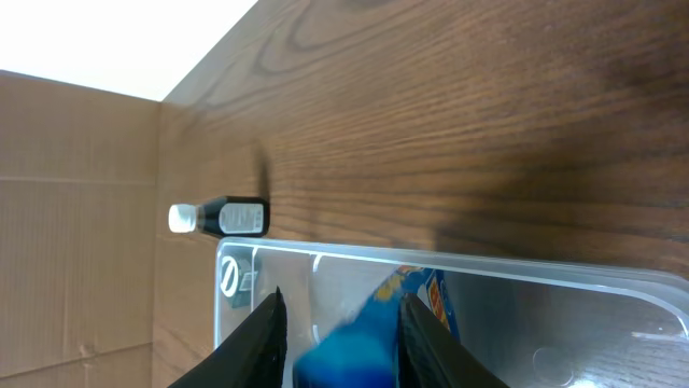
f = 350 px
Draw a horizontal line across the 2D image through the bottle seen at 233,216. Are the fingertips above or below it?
below
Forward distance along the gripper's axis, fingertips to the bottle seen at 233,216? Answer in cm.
28.4
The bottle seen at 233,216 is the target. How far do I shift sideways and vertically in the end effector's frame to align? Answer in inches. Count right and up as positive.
(-5.0, -4.8)
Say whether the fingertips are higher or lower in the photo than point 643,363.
higher
